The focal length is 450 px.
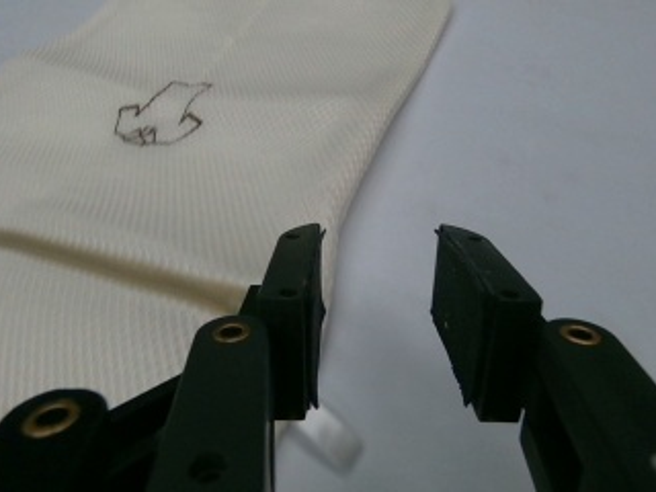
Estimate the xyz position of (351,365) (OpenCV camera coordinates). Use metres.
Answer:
(0.009, 0.047, 0.173)

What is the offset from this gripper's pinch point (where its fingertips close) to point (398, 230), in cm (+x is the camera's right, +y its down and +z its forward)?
(2.2, -1.6, 9.9)

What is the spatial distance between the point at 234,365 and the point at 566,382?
4.6 centimetres

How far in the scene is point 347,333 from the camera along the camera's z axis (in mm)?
182

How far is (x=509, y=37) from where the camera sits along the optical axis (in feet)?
1.002

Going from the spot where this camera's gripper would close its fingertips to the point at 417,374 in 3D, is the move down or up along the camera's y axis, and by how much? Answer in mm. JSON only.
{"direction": "down", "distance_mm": 40}

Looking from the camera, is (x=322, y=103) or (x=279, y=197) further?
(x=322, y=103)

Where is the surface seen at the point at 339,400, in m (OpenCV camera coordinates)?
(0.004, 0.058, 0.165)

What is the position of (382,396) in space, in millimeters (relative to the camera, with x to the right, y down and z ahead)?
(20, 56, 165)

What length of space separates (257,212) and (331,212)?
3.8 centimetres

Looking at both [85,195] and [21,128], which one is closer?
[85,195]

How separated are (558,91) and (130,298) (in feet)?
0.869

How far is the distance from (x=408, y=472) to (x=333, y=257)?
94mm

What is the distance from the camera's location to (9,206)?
246 millimetres

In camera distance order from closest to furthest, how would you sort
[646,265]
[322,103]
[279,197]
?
[646,265], [279,197], [322,103]

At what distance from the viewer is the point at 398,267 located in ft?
0.652

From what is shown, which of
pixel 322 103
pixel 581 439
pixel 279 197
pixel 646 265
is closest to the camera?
pixel 581 439

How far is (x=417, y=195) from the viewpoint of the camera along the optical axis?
224 millimetres

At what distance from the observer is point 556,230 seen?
0.202 m

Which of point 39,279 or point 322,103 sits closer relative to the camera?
point 39,279

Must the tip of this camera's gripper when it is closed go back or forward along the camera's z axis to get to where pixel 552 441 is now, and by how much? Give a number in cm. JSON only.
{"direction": "back", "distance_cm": 4.6}

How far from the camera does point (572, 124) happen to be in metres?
0.246

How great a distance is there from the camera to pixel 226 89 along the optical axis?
0.298 m

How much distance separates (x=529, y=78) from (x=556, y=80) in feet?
0.052

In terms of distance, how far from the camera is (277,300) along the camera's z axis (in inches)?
2.94

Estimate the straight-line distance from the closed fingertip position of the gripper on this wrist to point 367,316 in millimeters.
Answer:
76

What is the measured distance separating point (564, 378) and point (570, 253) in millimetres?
154
